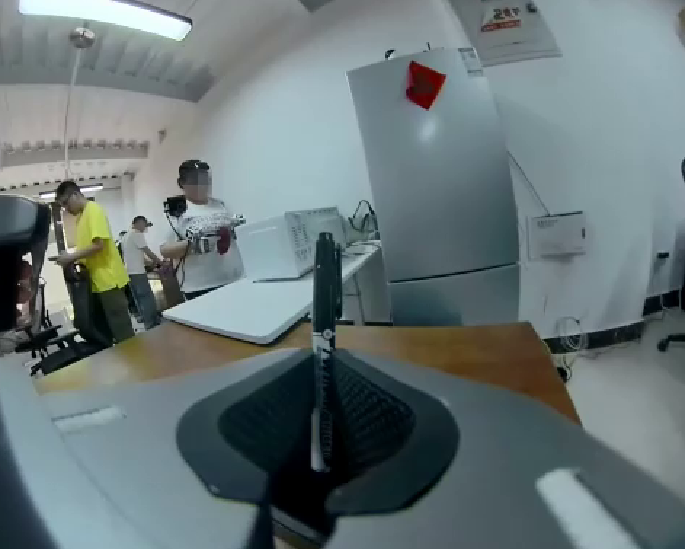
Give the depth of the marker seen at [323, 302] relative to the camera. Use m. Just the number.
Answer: 0.112
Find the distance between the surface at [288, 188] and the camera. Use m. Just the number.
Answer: 1.657
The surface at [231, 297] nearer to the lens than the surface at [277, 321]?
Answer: no
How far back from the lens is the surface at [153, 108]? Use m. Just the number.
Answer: 1.734
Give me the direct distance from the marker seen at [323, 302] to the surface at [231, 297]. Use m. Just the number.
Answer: 0.758
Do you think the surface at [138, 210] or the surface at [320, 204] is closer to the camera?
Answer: surface at [320, 204]
